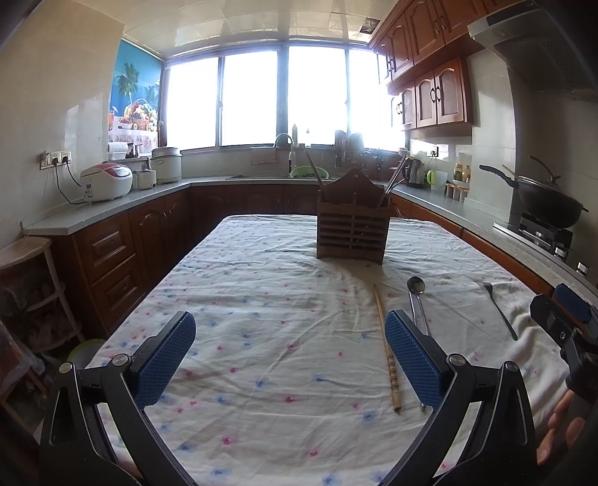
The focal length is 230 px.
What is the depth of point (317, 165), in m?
2.029
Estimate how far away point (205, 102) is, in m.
2.048
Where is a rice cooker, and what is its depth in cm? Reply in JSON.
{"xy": [107, 181], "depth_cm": 94.3}
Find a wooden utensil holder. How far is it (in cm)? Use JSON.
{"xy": [353, 232], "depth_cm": 45.3}
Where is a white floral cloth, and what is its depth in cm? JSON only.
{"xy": [262, 299], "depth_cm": 33.9}
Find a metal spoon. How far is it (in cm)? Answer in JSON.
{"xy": [416, 286], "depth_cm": 34.9}
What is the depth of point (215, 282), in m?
0.382
